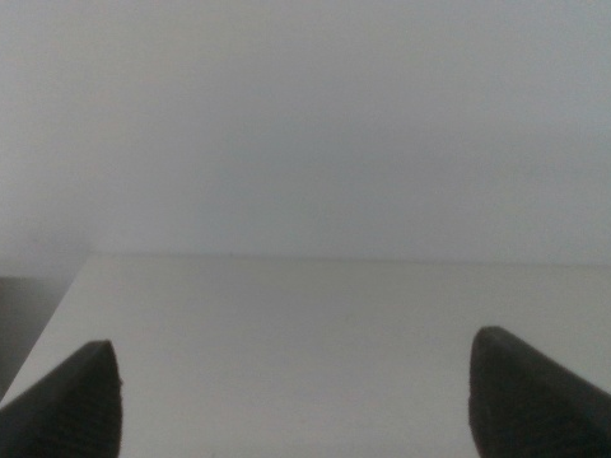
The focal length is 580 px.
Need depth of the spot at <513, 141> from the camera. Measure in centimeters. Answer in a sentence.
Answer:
The spot at <513, 141> appears at a camera distance of 63 centimeters.
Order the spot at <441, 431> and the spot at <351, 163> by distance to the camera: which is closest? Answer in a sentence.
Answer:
Between the spot at <441, 431> and the spot at <351, 163>, the one that comes first in depth is the spot at <441, 431>.
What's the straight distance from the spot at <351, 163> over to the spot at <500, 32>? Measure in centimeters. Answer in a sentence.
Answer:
The spot at <351, 163> and the spot at <500, 32> sit about 19 centimeters from each other.
